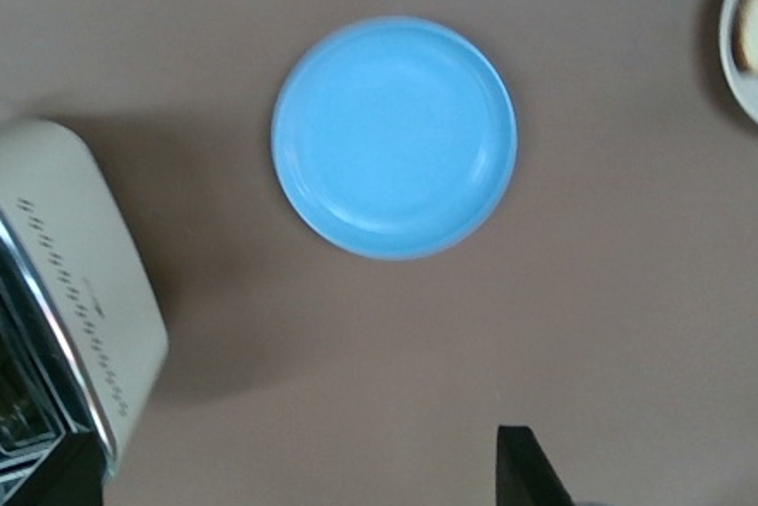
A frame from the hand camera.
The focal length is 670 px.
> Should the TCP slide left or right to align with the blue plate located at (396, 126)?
Going by the photo, right.
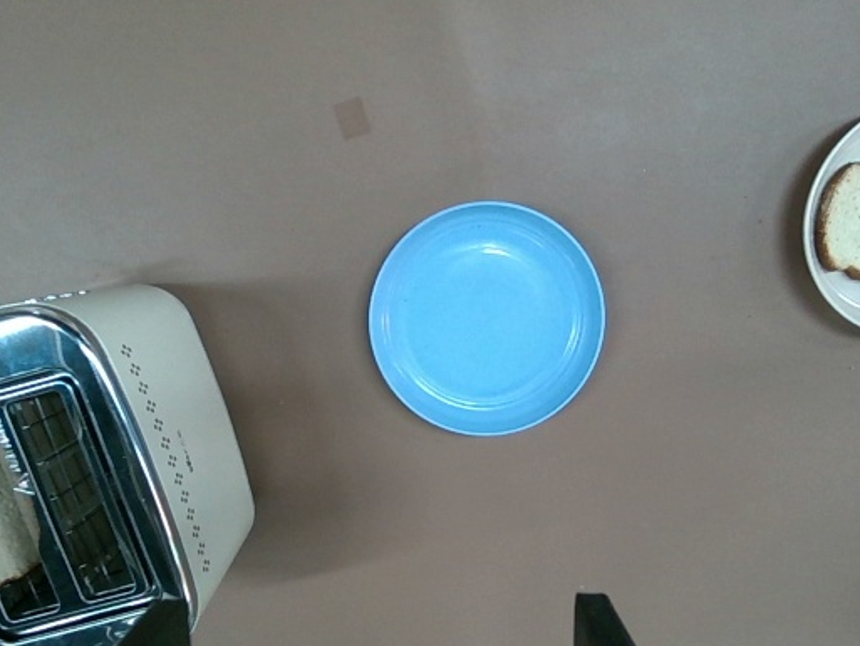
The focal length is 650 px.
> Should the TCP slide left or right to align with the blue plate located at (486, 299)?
Going by the photo, right.
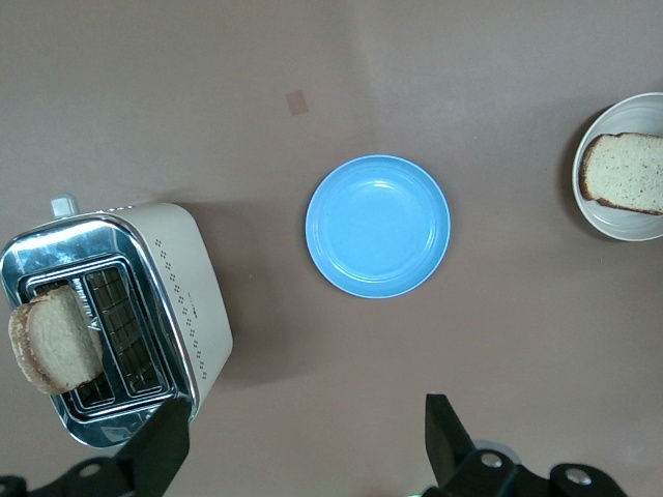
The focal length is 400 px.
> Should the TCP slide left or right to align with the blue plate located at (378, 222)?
Going by the photo, right.
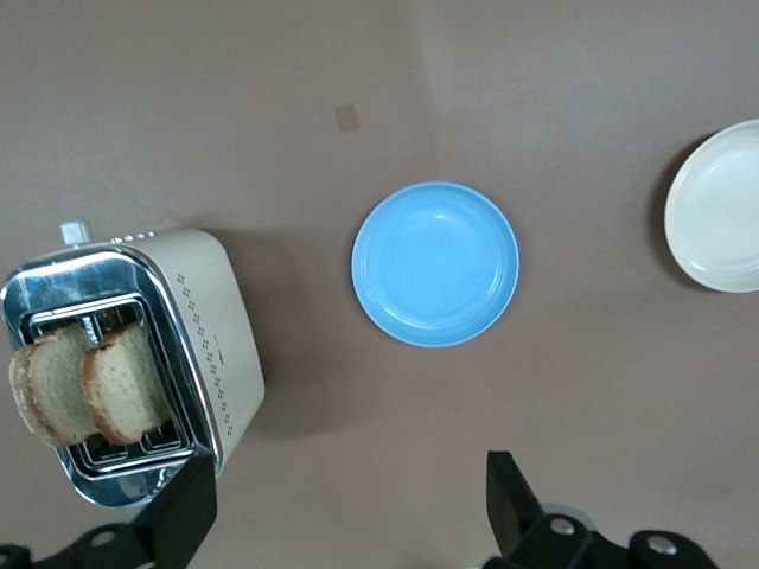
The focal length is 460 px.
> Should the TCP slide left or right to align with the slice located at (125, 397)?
Going by the photo, left.
